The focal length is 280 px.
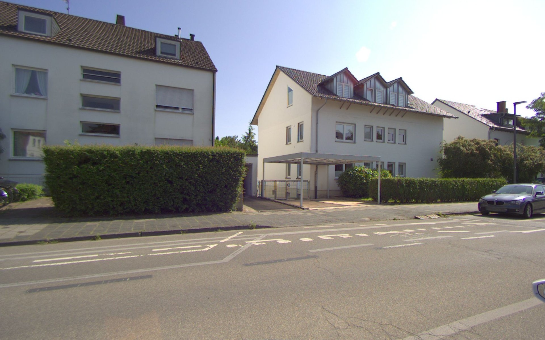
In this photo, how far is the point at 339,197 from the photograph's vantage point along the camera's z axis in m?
17.8

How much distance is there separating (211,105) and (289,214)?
9711 mm

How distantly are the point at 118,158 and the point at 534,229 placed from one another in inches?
513

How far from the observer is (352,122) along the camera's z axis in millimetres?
21852

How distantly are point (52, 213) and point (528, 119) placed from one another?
38.6 metres

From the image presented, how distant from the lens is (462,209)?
43.0 ft

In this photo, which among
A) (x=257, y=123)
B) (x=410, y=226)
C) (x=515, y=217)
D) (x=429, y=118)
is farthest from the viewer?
(x=257, y=123)

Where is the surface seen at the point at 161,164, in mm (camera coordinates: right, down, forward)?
(-3959, -254, 9812)

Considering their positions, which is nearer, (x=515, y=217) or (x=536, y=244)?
(x=536, y=244)

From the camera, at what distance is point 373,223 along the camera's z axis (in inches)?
353

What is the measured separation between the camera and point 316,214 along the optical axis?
10573mm

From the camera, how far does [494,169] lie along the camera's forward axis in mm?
25049

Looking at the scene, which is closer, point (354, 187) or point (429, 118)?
point (354, 187)

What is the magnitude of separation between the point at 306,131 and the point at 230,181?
10.8 m

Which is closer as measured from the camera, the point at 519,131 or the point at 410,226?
the point at 410,226

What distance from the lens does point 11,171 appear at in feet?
43.3

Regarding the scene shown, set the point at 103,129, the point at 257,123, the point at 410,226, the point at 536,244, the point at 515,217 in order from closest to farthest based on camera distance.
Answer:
the point at 536,244 → the point at 410,226 → the point at 515,217 → the point at 103,129 → the point at 257,123

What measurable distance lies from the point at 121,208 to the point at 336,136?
51.5 feet

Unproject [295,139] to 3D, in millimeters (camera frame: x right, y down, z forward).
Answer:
(1640, -2449, 21867)

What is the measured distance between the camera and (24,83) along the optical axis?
45.3 feet

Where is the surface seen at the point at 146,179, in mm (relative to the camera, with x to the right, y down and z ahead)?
(-4435, 256, 9687)

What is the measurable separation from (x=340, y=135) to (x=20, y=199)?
21088 millimetres

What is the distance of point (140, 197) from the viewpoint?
9724mm
